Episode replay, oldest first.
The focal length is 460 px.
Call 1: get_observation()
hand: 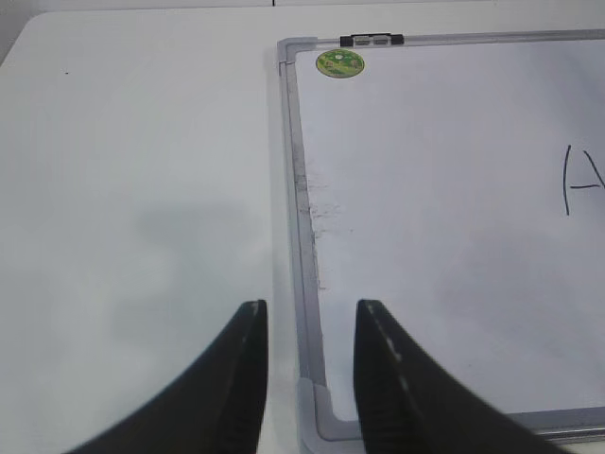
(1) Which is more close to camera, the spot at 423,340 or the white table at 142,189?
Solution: the spot at 423,340
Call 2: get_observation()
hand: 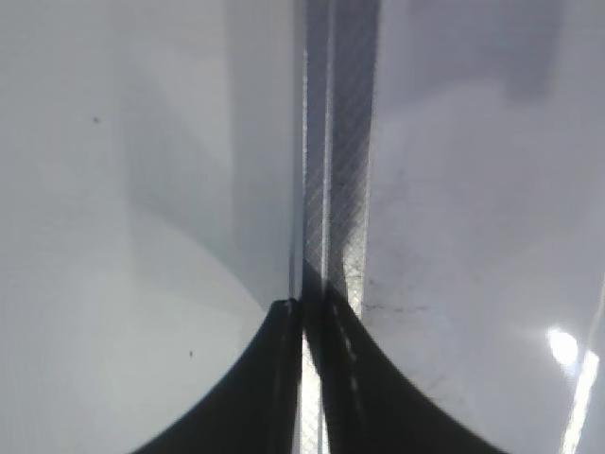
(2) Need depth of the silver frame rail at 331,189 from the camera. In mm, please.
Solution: 113 mm
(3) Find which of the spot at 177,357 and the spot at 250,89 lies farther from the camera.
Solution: the spot at 177,357
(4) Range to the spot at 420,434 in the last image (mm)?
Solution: 65 mm
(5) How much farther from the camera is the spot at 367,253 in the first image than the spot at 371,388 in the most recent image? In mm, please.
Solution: 293 mm
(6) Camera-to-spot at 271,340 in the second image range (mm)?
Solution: 94 mm
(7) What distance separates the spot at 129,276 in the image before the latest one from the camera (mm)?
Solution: 360 mm
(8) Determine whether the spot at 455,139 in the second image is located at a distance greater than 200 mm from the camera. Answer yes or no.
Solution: no
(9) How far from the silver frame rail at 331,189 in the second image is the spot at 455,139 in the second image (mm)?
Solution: 32 mm
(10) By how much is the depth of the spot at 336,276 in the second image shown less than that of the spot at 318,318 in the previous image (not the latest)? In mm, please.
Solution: 213 mm
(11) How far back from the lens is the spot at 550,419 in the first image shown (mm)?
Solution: 292 mm
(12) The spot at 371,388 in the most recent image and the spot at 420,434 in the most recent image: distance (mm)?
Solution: 14 mm
